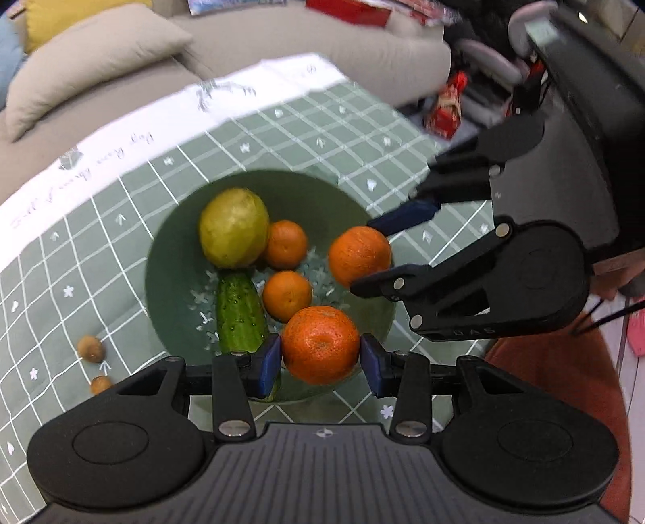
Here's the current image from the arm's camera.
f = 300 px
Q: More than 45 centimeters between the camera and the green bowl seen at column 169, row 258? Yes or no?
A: no
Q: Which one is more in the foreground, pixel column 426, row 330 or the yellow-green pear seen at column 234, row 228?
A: pixel column 426, row 330
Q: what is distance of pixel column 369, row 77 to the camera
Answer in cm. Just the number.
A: 73.7
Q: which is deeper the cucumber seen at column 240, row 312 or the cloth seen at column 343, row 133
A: cloth
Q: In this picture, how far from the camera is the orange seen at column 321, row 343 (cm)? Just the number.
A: 13.6
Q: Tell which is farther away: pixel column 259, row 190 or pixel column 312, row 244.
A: pixel column 312, row 244
